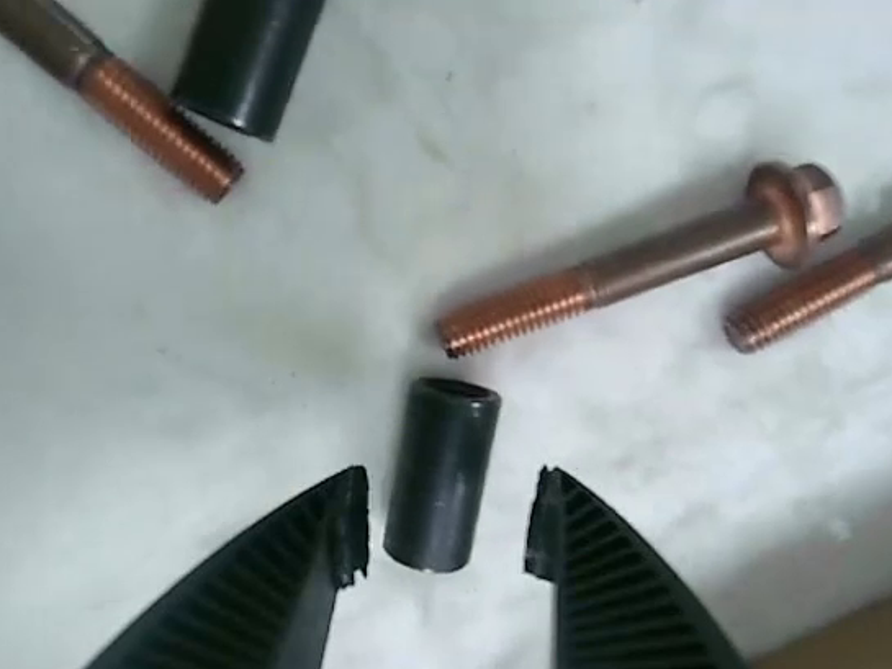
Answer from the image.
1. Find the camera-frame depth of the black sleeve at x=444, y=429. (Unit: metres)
0.139
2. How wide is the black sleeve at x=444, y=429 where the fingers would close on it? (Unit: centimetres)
1.8
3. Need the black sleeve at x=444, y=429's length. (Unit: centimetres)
3.9
